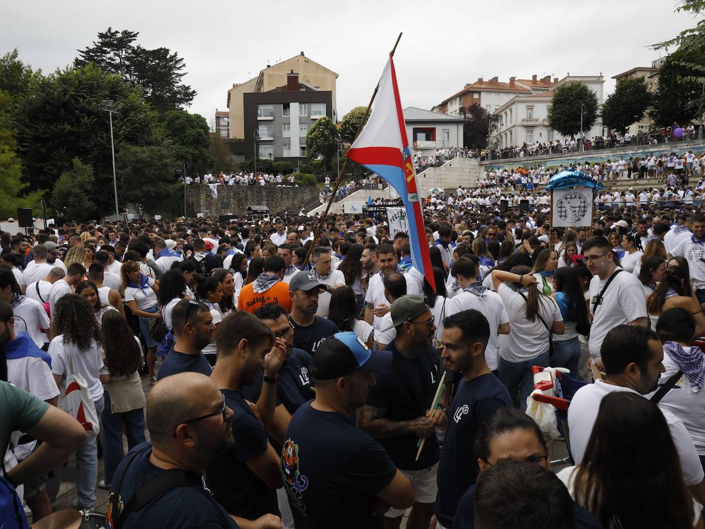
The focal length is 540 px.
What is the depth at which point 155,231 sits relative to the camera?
17.1 m

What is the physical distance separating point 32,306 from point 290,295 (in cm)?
267

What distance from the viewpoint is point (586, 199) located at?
1185 cm

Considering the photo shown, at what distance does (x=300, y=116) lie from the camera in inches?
2849

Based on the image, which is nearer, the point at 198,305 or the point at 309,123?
the point at 198,305

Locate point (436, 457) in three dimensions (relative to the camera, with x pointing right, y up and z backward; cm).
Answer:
(56, -128, -360)

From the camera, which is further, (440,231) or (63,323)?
(440,231)

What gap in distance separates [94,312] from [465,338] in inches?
129

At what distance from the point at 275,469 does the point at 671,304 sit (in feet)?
13.0

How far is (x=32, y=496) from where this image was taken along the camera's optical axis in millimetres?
3591

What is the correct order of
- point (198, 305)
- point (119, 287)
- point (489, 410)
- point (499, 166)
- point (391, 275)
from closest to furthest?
point (489, 410) → point (198, 305) → point (391, 275) → point (119, 287) → point (499, 166)

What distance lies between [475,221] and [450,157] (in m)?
35.7

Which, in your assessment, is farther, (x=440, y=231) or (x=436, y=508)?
(x=440, y=231)

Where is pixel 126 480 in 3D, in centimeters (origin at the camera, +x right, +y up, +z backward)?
(-85, -81, -204)

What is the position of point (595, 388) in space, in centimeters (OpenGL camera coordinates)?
(125, -64, -280)

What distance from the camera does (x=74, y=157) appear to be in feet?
115

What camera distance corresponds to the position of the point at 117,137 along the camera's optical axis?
3696 centimetres

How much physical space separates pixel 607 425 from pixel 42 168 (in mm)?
40674

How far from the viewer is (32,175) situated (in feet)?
117

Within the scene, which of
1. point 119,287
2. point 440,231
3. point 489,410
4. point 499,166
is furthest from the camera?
point 499,166

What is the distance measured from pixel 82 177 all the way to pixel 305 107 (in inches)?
1751

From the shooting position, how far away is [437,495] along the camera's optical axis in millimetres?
3008

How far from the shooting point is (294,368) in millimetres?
3594
